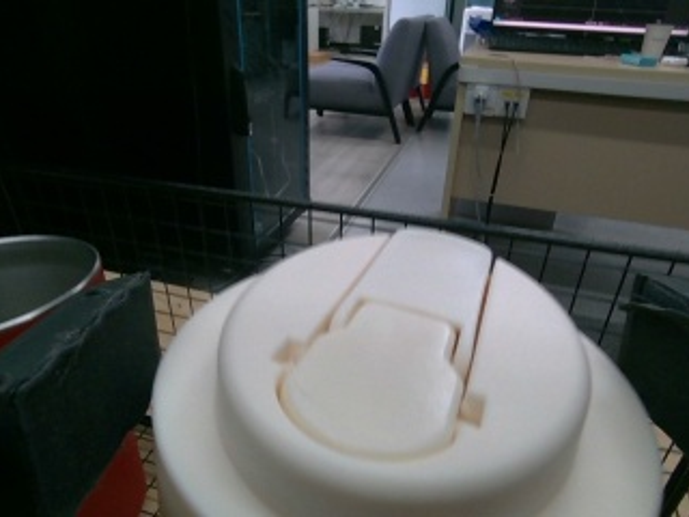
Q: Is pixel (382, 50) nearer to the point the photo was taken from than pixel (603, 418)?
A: no
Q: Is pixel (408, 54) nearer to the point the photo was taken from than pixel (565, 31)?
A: no
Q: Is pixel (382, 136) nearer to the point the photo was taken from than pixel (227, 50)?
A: no
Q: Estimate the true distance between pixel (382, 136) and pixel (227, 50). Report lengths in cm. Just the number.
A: 214
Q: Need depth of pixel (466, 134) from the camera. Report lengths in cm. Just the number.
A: 136
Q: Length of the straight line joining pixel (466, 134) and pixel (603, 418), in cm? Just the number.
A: 138
